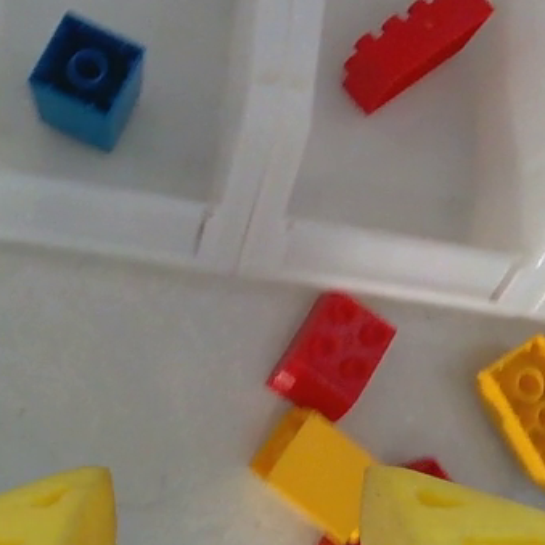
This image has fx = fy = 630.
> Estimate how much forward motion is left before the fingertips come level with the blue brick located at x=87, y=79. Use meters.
about 0.175 m
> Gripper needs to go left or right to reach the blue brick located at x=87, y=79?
left
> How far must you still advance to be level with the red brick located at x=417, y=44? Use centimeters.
about 21.0 cm
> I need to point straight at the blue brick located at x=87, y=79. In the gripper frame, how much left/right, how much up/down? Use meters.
0.055 m left / 0.030 m up
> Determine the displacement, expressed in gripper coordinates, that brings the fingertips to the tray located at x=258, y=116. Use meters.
0.007 m right / 0.026 m up / 0.132 m forward
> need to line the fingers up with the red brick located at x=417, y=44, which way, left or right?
right
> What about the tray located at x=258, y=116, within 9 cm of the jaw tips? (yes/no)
no
